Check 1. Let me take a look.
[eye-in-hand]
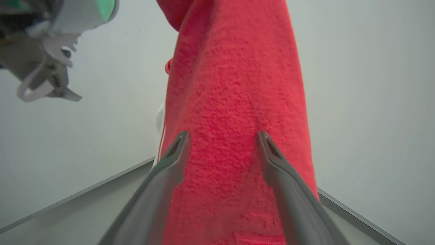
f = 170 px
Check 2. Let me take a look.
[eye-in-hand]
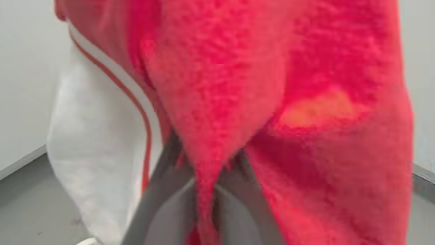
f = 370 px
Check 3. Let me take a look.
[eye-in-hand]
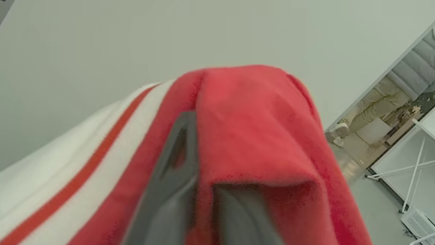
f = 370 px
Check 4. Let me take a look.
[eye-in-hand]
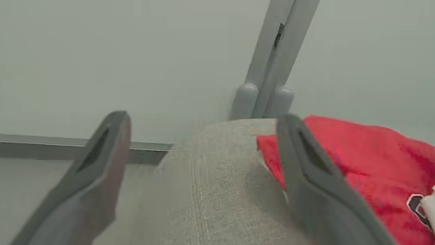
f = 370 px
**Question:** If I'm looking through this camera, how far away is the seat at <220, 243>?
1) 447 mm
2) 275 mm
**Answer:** 2

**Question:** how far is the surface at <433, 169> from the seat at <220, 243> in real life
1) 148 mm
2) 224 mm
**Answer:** 1

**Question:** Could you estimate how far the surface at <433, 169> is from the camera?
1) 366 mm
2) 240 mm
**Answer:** 2

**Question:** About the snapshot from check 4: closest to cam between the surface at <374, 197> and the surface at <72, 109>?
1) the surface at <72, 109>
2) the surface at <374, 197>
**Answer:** 2

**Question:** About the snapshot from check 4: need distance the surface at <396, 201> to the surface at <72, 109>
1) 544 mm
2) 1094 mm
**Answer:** 1

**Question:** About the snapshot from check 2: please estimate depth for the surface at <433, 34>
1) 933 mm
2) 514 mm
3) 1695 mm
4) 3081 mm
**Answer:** 2

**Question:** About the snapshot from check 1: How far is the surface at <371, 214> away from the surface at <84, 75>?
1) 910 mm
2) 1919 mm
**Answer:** 1

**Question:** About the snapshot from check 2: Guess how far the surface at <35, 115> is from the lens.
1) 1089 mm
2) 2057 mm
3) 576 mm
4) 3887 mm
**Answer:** 3

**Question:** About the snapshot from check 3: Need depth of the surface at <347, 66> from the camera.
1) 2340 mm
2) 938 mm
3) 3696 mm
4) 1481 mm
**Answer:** 2

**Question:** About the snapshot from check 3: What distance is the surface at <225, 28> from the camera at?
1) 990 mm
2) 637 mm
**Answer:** 2

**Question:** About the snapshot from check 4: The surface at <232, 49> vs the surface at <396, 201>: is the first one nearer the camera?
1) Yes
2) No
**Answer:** 2

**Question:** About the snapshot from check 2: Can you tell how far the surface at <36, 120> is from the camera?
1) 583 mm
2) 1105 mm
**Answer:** 1

